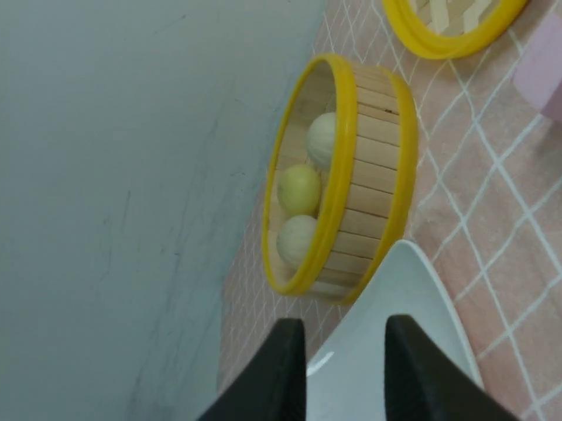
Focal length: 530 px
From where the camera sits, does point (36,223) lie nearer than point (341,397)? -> No.
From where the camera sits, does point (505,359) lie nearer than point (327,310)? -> Yes.
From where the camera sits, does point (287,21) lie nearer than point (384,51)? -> No.
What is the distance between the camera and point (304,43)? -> 32.2 inches.
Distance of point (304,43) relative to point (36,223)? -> 23.6 inches.
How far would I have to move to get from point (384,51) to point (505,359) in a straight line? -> 13.0 inches.
